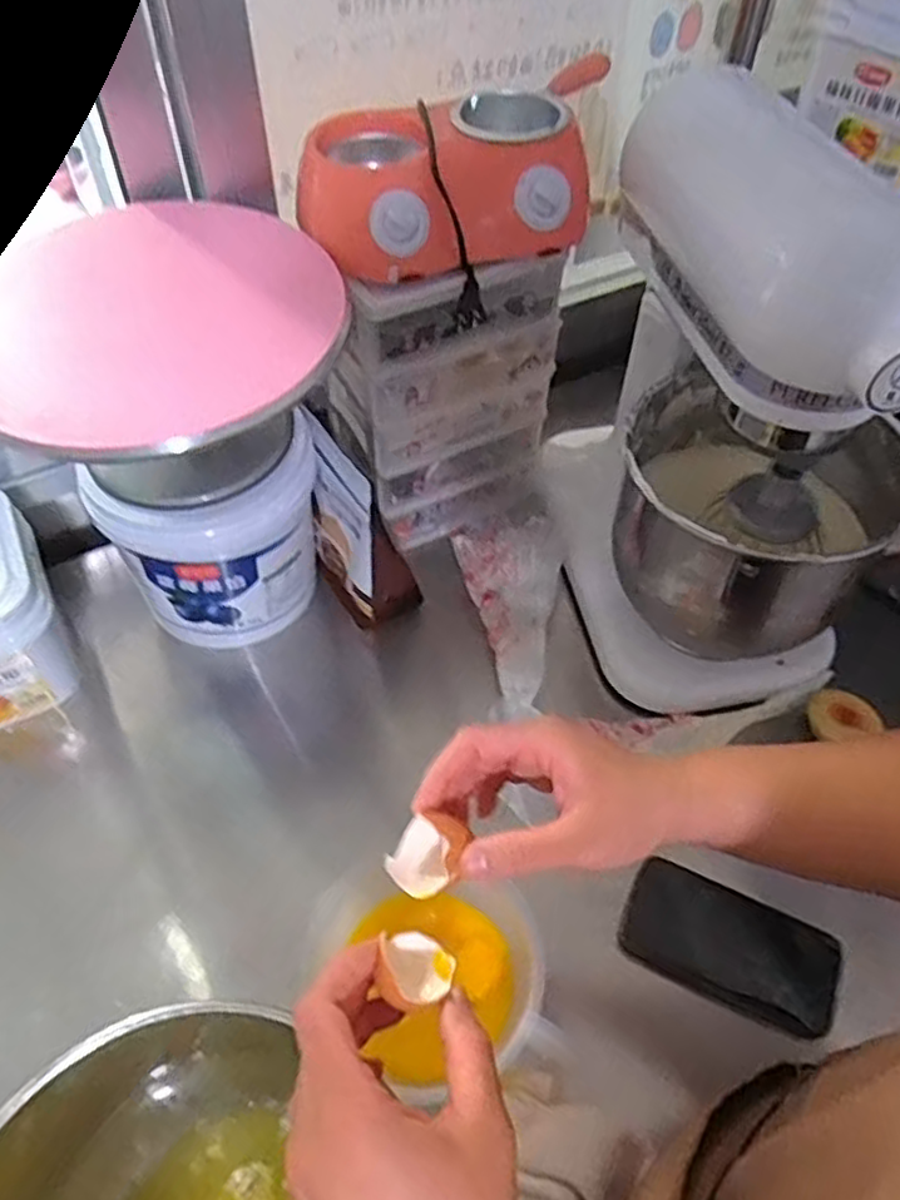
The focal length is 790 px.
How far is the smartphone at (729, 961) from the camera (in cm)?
60.2
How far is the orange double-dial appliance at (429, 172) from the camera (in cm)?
65.6
